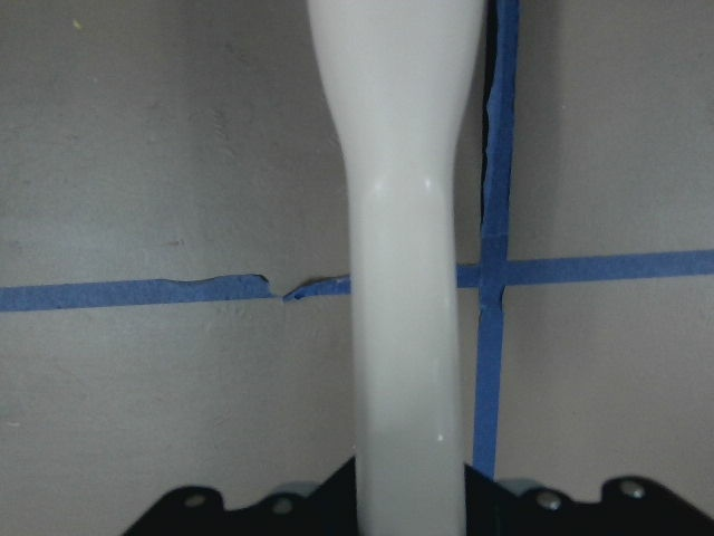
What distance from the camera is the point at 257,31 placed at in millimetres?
163

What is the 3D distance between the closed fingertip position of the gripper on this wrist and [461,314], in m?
0.063

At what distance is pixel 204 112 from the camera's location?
0.563 feet

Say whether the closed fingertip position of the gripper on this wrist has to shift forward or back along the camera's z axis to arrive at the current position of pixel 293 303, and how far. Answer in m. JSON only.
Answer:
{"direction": "forward", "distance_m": 0.037}

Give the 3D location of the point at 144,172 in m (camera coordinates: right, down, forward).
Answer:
(-0.074, -0.034, 0.178)

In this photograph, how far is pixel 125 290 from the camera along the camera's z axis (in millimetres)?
194

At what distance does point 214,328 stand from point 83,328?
5.1 centimetres

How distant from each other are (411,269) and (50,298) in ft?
0.482

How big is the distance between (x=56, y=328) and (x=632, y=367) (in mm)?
229

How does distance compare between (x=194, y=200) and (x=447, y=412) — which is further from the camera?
(x=194, y=200)

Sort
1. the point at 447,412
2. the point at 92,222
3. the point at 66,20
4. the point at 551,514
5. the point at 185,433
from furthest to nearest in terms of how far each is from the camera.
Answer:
the point at 185,433, the point at 92,222, the point at 66,20, the point at 447,412, the point at 551,514

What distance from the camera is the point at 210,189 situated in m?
0.181

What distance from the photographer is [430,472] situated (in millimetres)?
126

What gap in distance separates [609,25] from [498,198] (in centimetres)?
6.3

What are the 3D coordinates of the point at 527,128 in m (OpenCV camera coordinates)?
(0.057, -0.048, 0.175)

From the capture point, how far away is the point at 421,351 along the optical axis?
0.125 m

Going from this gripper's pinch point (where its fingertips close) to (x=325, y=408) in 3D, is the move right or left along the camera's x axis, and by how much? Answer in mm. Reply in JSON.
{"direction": "left", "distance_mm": 26}

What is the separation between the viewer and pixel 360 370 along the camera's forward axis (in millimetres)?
131

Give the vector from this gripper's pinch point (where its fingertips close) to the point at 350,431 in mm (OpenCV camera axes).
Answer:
(-15, 11, 59)

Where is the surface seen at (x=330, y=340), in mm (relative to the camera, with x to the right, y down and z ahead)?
(-11, 27, 204)

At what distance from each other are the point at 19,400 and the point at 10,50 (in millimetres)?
135

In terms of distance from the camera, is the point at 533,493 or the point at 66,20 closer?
the point at 533,493

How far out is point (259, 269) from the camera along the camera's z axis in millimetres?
192

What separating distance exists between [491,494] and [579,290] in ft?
0.347

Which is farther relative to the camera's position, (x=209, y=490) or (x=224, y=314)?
(x=224, y=314)

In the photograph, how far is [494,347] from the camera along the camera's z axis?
206 millimetres

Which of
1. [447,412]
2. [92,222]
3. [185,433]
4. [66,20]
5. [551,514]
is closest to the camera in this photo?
[551,514]
